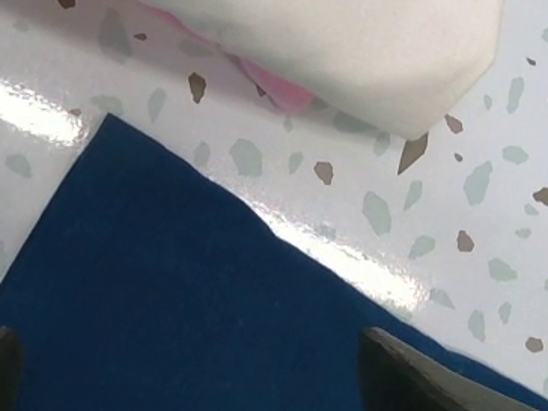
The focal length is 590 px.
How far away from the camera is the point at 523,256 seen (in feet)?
0.97

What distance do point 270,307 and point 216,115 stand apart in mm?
87

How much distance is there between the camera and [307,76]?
0.21m

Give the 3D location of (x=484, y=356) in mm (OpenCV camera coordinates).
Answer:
(102, 73, 291)

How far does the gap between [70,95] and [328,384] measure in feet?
0.56

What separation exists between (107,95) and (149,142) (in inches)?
1.01

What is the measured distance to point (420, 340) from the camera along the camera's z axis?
280 millimetres

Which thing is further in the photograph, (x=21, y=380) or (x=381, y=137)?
(x=381, y=137)

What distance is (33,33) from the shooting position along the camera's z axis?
0.764 feet

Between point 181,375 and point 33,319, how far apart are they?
0.07m

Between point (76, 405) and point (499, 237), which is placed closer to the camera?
point (76, 405)

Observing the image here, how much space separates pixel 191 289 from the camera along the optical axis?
248 millimetres

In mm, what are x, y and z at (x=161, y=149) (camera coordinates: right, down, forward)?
(-47, -23, 246)

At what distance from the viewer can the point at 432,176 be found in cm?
28.4

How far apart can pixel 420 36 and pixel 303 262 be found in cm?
10.3

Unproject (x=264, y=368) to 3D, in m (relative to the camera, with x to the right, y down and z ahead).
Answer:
(-0.004, 0.072, 0.257)

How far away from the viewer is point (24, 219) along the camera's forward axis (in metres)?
0.23

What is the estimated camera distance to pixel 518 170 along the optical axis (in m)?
0.30

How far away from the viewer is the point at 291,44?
20.1cm
